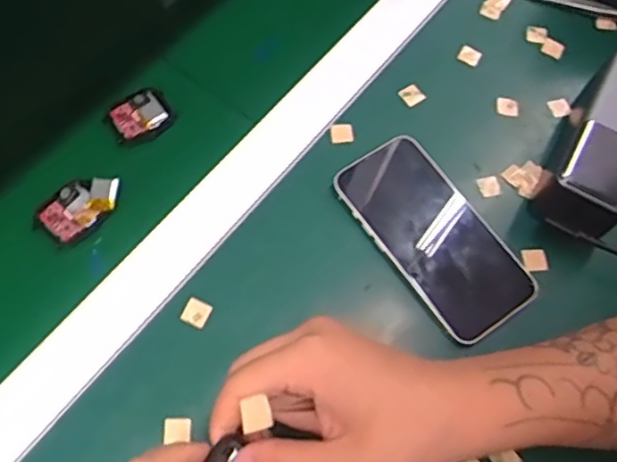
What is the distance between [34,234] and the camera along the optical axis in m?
0.419

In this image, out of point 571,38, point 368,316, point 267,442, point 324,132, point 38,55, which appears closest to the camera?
point 267,442

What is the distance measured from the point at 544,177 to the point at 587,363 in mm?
171

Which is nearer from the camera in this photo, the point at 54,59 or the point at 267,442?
the point at 267,442

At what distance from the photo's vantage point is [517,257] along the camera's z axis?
44.1 cm

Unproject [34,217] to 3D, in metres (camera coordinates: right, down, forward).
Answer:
(-0.183, -0.009, 0.421)

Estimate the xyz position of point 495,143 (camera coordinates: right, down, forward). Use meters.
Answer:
(0.140, -0.066, 0.484)

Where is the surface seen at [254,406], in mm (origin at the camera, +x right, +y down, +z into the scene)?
(-25, 80, 289)

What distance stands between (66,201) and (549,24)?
406 mm

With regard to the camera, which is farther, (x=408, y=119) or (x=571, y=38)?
(x=571, y=38)

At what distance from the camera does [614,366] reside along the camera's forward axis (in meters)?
0.338

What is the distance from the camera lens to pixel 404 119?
478mm

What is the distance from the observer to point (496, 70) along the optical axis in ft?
1.678

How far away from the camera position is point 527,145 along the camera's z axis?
484 millimetres

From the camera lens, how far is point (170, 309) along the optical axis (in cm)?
40.4

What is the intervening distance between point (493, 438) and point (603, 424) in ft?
0.215

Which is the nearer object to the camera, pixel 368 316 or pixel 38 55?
pixel 368 316

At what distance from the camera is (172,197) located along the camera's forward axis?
17.55 inches

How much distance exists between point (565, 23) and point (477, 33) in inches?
3.12

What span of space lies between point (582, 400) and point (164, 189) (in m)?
0.291

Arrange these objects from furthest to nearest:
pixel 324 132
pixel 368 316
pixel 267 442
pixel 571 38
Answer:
pixel 571 38, pixel 324 132, pixel 368 316, pixel 267 442

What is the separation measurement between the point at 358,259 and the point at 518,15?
0.262 metres

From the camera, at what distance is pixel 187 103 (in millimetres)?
470
